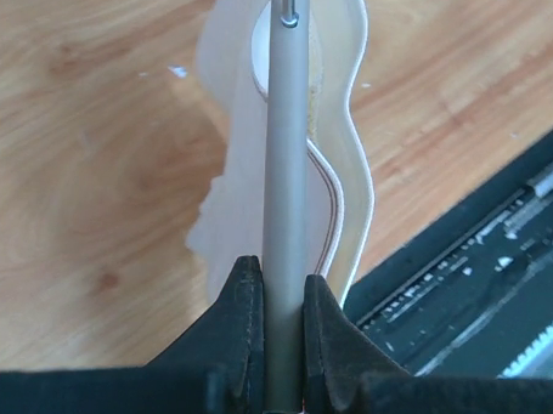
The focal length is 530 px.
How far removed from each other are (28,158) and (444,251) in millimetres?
355

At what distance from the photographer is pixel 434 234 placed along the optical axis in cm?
47.7

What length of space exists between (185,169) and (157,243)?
0.202 ft

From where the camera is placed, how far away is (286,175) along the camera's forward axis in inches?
4.91

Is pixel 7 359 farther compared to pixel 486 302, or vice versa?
pixel 486 302

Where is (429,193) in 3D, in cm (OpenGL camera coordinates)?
(14.1, 1.2, -47.8)

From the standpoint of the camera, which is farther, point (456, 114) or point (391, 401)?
point (456, 114)

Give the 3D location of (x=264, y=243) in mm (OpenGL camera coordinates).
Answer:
(-3, -9, -124)

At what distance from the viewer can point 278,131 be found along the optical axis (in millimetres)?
127

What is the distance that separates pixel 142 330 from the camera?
391 mm

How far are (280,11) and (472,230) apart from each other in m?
0.408

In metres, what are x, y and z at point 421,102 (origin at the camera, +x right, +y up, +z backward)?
(0.136, 0.098, -0.487)

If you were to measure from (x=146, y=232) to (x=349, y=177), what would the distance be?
0.258m

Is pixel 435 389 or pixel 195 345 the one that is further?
pixel 195 345

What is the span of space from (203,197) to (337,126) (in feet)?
0.826

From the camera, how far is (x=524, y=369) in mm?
481

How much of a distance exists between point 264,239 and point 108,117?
1.032 ft

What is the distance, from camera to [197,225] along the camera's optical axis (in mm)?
410

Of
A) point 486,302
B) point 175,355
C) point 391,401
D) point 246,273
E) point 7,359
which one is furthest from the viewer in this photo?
point 486,302

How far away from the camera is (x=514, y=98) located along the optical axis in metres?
0.521

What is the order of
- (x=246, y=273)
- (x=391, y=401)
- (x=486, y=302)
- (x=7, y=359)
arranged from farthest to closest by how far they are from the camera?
(x=486, y=302) > (x=7, y=359) > (x=246, y=273) > (x=391, y=401)

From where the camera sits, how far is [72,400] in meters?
0.034

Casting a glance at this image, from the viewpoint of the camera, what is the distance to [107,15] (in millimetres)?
412
